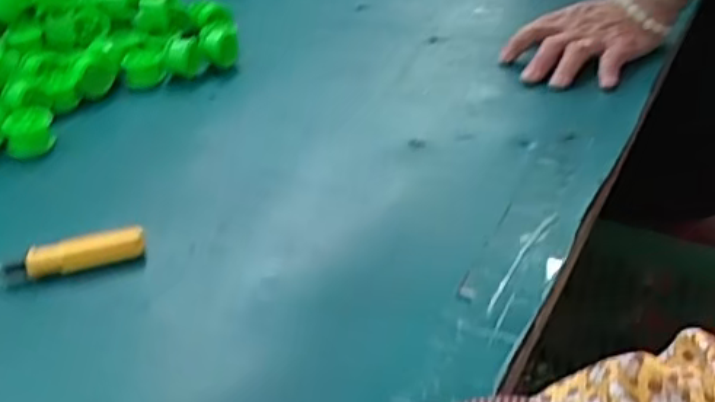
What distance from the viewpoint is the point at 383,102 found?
0.694 m

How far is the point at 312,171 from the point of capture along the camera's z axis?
0.580 meters

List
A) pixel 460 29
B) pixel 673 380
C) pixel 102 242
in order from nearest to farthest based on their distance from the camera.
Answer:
pixel 673 380
pixel 102 242
pixel 460 29

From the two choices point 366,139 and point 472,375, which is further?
point 366,139

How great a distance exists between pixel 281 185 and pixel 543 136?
0.658 ft

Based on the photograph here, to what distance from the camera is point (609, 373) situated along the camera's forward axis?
0.328 meters

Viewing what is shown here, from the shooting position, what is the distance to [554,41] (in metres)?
0.729

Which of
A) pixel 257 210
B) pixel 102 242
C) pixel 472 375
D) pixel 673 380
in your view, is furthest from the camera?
pixel 257 210

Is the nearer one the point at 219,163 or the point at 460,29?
the point at 219,163

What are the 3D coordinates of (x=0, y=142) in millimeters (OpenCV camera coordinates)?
(-269, -45, 603)

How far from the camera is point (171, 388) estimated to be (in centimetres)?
41.7

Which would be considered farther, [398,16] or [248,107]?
[398,16]

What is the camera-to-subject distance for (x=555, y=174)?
0.573m

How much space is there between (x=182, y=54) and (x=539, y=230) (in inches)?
14.52

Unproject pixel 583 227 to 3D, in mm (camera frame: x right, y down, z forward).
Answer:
(142, 17, 518)

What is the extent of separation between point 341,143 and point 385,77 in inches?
6.00

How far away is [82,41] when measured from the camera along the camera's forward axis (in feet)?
2.481

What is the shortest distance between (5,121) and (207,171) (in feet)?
0.555

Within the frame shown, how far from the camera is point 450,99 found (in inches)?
27.22

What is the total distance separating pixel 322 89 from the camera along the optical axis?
71.3 centimetres

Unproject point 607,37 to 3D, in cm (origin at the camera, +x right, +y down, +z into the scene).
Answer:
(22.7, -14.9, 75.0)

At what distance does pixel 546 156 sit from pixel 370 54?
0.259 metres

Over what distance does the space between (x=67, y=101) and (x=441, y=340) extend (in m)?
0.428
